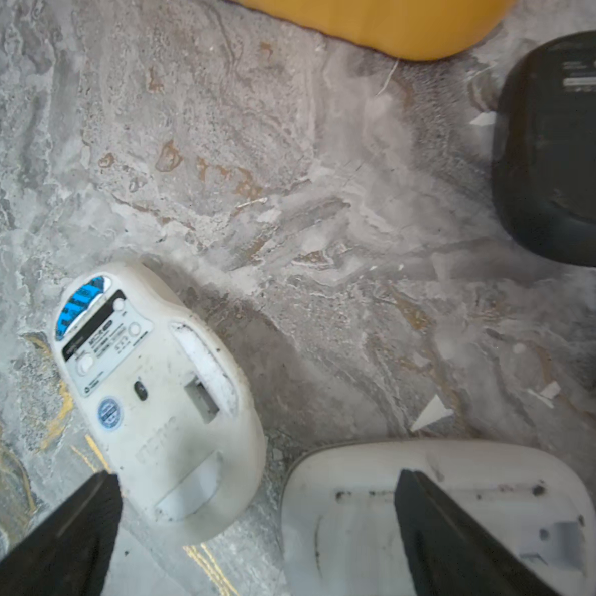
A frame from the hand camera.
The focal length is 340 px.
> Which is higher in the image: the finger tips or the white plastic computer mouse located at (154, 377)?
The white plastic computer mouse located at (154, 377).
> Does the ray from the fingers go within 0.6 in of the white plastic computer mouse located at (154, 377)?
No.
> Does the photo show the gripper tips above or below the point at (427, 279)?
Below.
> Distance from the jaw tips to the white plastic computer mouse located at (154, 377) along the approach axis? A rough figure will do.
4 cm.
